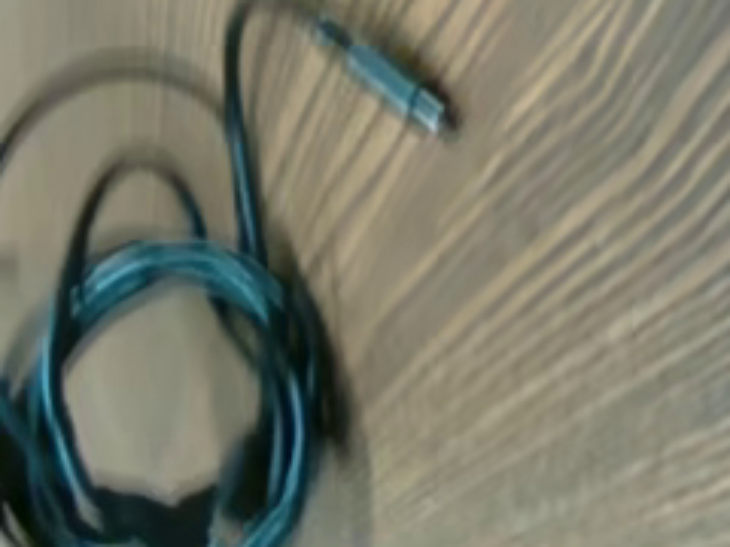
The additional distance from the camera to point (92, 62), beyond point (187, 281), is 169 millimetres.
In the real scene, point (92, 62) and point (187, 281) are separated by 213 millimetres, point to point.
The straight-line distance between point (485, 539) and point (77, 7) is 377 millimetres.
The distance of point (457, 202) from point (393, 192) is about 28 millimetres.
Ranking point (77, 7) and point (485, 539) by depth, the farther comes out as point (77, 7).
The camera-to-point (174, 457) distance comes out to 508 millimetres.
